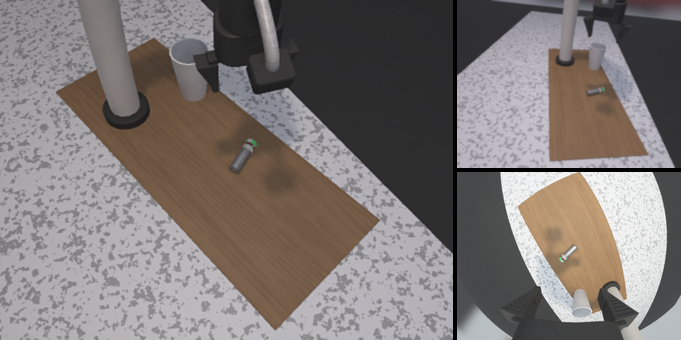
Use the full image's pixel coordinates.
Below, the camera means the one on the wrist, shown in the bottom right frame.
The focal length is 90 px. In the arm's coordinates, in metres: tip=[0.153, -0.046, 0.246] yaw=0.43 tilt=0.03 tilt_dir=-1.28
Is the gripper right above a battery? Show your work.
Battery: at (568, 253)
Spot straight below the gripper: (571, 250)
Gap right in the picture ≈ -0.009 m
Gap up in the picture ≈ -0.011 m
Picture right, in the arm's axes = (cos(yaw), sin(yaw)) = (cos(0.43), sin(0.43)) = (0.909, 0.417)
Picture up, in the arm's axes = (-sin(yaw), cos(yaw)) = (-0.417, 0.909)
Move = gap right × picture right + gap up × picture up = -0.009 × (0.909, 0.417) + (-0.011) × (-0.417, 0.909) = (-0.004, -0.014) m
Target = tip + move = (0.153, -0.046) + (-0.004, -0.014) = (0.149, -0.060) m
Distance to move = √((-0.004)² + (-0.014)²) = 0.015 m
Lined up (within 0.02 m)? 0.015 < 0.02, so yes
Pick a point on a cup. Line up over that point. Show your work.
Cup: at (581, 302)
Spot straight below the gripper: (571, 250)
Gap right in the picture ≈ 0.040 m
Gap up in the picture ≈ -0.167 m
Picture right, in the arm's axes = (cos(yaw), sin(yaw)) = (cos(0.43), sin(0.43)) = (0.909, 0.417)
Picture up, in the arm's axes = (-sin(yaw), cos(yaw)) = (-0.417, 0.909)
Move = gap right × picture right + gap up × picture up = 0.040 × (0.909, 0.417) + (-0.167) × (-0.417, 0.909) = (0.106, -0.135) m
Target = tip + move = (0.153, -0.046) + (0.106, -0.135) = (0.259, -0.181) m
Distance to move = √(0.106² + (-0.135)²) = 0.172 m
Lined up before the move (within 0.02 m)? 0.172 ≥ 0.02, so no
